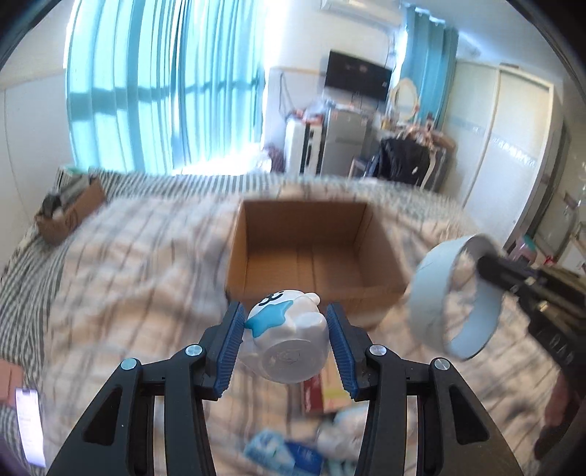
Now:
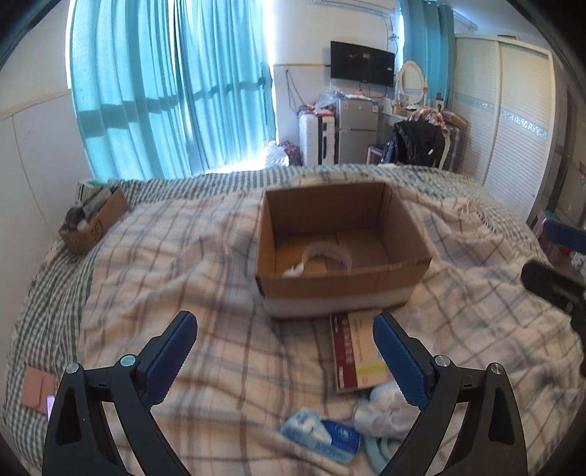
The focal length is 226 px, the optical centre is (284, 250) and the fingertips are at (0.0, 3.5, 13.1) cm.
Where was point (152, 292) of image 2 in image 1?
[119, 295]
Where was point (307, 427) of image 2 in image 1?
[270, 450]
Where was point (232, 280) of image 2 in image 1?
[201, 289]
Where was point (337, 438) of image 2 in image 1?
[300, 460]
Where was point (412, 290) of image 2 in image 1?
[385, 314]
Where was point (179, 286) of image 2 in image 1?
[147, 291]
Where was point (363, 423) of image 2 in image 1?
[327, 446]
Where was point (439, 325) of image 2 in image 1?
[409, 350]
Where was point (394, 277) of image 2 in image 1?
[367, 300]
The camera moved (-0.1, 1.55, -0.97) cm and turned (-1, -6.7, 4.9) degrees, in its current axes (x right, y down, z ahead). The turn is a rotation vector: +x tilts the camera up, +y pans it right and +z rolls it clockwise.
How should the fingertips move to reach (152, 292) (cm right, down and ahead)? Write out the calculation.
In image 1: (119, 295)
Lens distortion: too large to triangulate
Depth: about 27.4 cm
Right of the camera: about -18.5 cm
Down from the camera: about 5.9 cm
From the fingertips = (right, down, depth) - fingertips = (-18.5, 5.9, 27.4) - (0.0, 3.5, 13.1) = (-18.5, 2.4, 14.3) cm
Between the fingers? no
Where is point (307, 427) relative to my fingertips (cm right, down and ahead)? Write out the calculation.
In image 1: (270, 450)
Lens distortion: too large to triangulate
Depth: about 15.6 cm
Right of the camera: about 2.1 cm
Down from the camera: about 15.9 cm
From the fingertips = (right, down, depth) - fingertips = (2.1, 15.9, 15.6) - (0.0, 3.5, 13.1) = (2.1, 12.4, 2.5) cm
Between the fingers? no
